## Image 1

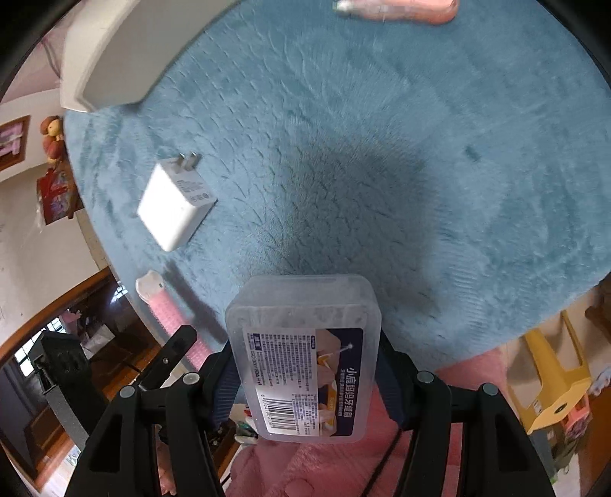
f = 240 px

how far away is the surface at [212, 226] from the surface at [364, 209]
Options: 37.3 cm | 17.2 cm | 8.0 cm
8.0 cm
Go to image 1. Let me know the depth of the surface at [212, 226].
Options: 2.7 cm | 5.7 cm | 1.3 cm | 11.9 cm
11.9 cm
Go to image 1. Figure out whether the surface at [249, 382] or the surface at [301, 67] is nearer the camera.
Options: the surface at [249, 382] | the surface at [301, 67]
the surface at [301, 67]
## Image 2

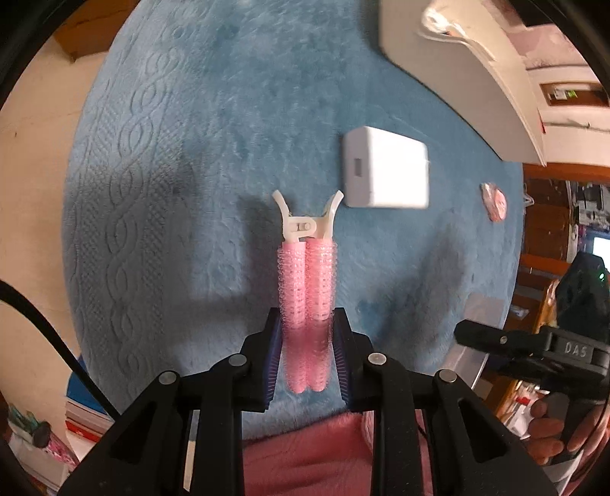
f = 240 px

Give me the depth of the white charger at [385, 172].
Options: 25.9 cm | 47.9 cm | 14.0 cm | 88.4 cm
14.0 cm
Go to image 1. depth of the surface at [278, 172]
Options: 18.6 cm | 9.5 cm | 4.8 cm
9.5 cm
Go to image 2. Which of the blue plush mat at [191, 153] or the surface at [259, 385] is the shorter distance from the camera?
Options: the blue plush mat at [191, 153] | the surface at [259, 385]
the surface at [259, 385]
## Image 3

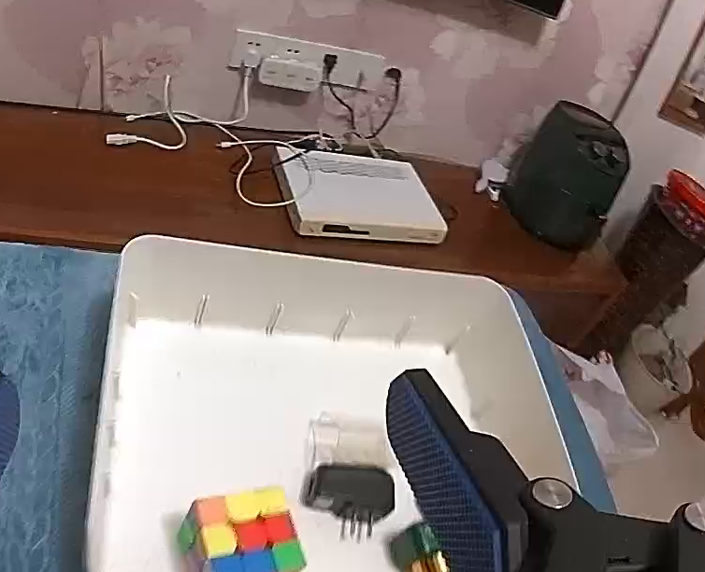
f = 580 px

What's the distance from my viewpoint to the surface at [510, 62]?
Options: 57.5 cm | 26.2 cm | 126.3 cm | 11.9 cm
126.3 cm
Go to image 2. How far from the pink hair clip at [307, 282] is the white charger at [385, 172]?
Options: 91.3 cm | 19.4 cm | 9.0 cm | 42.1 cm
9.0 cm
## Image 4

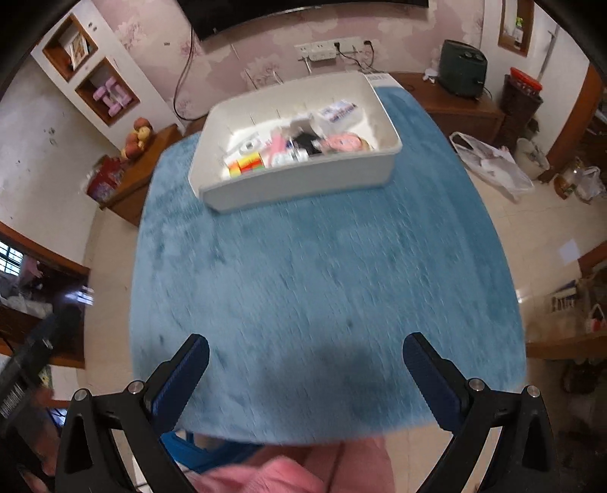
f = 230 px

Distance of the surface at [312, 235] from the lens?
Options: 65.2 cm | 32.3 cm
32.3 cm
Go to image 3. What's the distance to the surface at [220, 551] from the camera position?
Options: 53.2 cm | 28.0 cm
28.0 cm
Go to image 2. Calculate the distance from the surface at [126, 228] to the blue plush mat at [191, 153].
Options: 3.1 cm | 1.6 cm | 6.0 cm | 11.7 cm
6.0 cm
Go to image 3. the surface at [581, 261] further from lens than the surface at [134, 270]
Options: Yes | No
Yes
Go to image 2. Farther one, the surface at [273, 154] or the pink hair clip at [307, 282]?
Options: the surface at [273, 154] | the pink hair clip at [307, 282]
the surface at [273, 154]
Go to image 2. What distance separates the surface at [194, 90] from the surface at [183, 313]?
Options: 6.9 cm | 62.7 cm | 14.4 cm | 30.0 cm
14.4 cm
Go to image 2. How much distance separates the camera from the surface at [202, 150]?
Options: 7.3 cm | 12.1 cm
12.1 cm
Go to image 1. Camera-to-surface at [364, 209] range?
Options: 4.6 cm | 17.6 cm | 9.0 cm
9.0 cm
